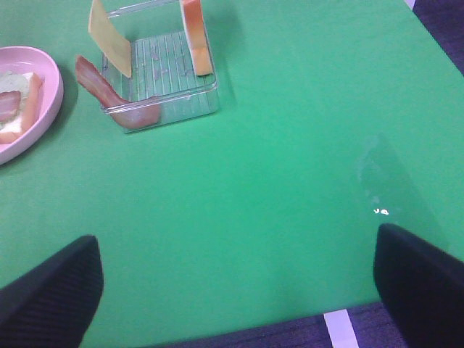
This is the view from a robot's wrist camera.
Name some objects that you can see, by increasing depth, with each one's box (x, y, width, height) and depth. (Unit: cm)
- bread slice: [180, 0, 32, 76]; 38.8 cm
- bread slice: [0, 72, 42, 72]; 44.8 cm
- pink plate: [0, 46, 63, 119]; 52.1 cm

